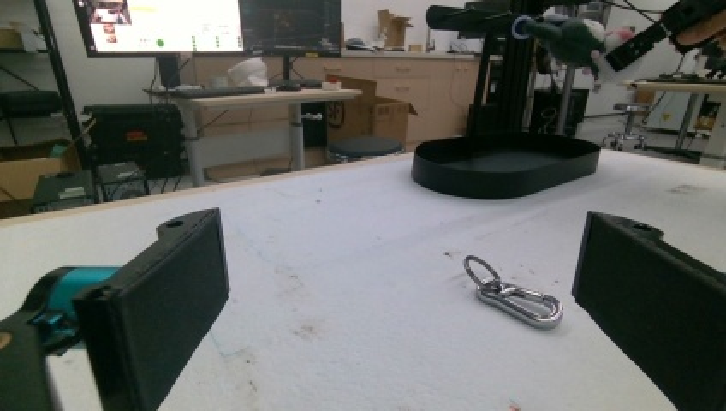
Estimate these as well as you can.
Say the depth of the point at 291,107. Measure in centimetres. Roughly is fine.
206 centimetres.
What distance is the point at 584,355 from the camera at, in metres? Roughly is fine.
0.19 metres.
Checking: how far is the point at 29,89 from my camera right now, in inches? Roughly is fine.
92 inches.
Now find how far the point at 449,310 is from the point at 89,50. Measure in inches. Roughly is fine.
65 inches.
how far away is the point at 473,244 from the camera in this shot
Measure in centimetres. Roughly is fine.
30 centimetres.
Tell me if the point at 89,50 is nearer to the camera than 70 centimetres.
No.
